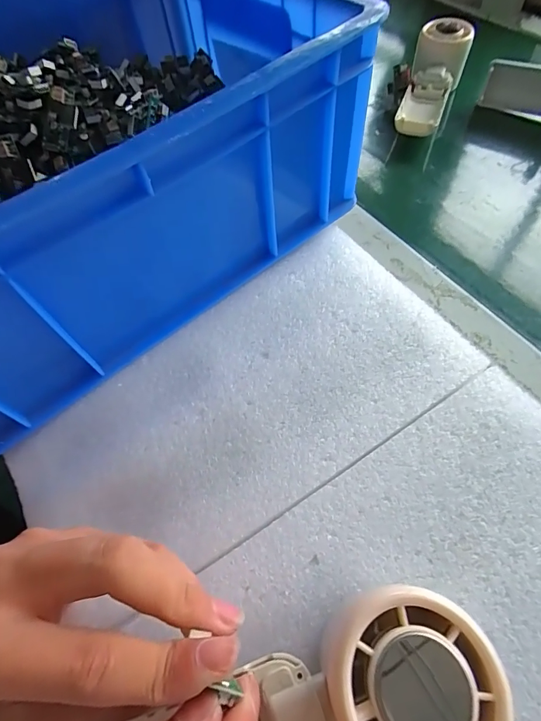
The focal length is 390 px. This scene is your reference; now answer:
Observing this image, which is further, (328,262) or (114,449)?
(328,262)

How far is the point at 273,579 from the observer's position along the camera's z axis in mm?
186

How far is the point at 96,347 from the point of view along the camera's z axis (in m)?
0.234

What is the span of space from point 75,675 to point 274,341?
0.611 feet

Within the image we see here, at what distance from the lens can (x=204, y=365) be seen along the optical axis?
249 millimetres

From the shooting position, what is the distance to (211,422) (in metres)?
0.229

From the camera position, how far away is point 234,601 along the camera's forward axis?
7.21 inches

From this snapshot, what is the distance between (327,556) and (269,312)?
0.153 meters

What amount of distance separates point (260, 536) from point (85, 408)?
13.6 cm

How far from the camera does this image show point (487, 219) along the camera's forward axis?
51.1 centimetres

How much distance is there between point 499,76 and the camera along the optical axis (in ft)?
1.377

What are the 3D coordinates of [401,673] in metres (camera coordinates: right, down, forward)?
(0.042, 0.101, 0.125)

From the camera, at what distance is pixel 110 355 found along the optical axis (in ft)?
0.803

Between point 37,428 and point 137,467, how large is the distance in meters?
0.072

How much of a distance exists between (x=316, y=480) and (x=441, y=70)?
461 millimetres

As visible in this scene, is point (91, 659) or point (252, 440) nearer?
point (91, 659)

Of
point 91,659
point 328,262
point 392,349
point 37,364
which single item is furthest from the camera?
point 328,262

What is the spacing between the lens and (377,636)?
0.426ft

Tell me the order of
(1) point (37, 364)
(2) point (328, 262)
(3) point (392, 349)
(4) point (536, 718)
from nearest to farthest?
(4) point (536, 718), (1) point (37, 364), (3) point (392, 349), (2) point (328, 262)

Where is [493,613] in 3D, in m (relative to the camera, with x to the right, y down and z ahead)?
(0.100, 0.114, 0.175)

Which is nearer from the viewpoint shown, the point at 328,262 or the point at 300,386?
the point at 300,386

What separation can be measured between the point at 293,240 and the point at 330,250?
2.9 cm

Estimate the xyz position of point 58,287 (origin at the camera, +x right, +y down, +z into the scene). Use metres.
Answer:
(-0.102, -0.035, 0.187)
